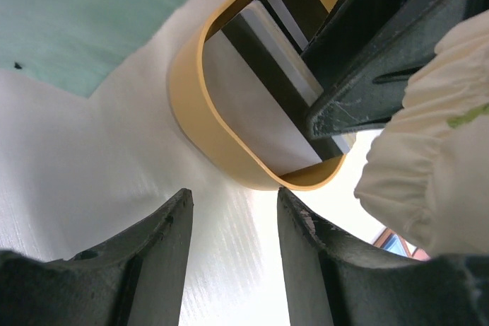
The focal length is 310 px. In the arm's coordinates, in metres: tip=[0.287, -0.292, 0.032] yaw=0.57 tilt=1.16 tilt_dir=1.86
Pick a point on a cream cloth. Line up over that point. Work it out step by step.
Cream cloth: at (442, 163)
Going straight down, the gripper lands at: (234, 195)
Offset right in the image ≈ 0.005 m
Offset up in the image ≈ 0.003 m
Image right, in the arm's axes = (cos(yaw), sin(yaw)) = (cos(0.57), sin(0.57)) = (0.842, 0.540)
Image up, in the arm's axes = (-sin(yaw), cos(yaw)) = (-0.540, 0.842)
Move = offset right × image right + offset up × image up = 0.005 × (0.842, 0.540) + 0.003 × (-0.540, 0.842) = (0.003, 0.005) m
Goal = tip + move = (0.287, -0.292) + (0.003, 0.005) = (0.290, -0.287) m
Distance to move = √(0.003² + 0.005²) = 0.006 m
Lined up to begin with (within 0.02 m)? 0.006 < 0.02, so yes
